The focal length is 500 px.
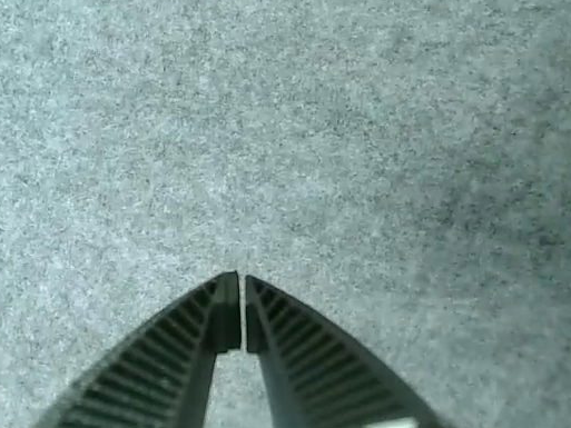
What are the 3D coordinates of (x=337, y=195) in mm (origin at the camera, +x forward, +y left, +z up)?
(246, -25, 9)

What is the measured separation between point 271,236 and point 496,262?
4.14 inches

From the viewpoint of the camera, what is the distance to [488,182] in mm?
235

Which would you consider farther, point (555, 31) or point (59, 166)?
point (59, 166)

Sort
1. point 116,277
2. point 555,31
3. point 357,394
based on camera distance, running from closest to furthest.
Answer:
1. point 357,394
2. point 555,31
3. point 116,277

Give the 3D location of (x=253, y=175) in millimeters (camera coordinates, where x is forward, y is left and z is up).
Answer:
(253, 16, 20)

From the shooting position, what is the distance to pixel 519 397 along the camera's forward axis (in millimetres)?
230

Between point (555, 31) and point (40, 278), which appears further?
point (40, 278)

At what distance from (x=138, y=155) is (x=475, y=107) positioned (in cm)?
17.0

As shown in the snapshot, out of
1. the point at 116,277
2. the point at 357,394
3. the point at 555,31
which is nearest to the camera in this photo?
the point at 357,394

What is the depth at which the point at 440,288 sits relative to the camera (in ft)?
0.777

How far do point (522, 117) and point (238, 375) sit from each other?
0.181 metres

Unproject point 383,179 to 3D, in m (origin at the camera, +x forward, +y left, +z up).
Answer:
(0.242, -0.047, 0.017)

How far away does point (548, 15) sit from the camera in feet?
0.762

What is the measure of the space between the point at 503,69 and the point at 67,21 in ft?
0.746

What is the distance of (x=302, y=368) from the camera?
0.319 feet

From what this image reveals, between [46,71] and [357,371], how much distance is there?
0.834ft

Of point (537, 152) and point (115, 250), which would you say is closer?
point (537, 152)

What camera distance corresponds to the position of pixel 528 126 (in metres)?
0.233

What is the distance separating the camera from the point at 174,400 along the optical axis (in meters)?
0.088

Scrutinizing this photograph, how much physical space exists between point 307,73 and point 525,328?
15.6 cm

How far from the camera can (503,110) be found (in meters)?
0.235

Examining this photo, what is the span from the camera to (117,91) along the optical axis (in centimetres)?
26.7
